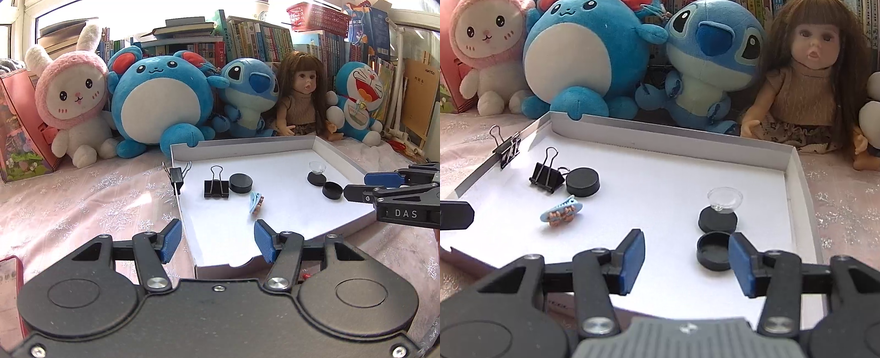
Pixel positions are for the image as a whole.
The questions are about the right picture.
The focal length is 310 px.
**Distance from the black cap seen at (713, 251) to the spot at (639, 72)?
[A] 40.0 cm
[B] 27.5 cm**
[B] 27.5 cm

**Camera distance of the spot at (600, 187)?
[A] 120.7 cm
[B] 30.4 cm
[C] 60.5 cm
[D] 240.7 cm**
[B] 30.4 cm

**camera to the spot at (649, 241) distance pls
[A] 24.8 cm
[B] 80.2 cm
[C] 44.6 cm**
[A] 24.8 cm

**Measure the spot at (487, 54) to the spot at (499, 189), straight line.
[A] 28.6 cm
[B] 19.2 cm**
[A] 28.6 cm

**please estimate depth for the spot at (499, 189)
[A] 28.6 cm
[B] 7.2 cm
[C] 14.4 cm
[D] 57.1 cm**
[A] 28.6 cm

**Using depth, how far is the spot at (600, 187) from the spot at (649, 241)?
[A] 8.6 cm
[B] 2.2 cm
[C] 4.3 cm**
[A] 8.6 cm

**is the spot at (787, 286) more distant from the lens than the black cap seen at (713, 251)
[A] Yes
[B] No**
[B] No

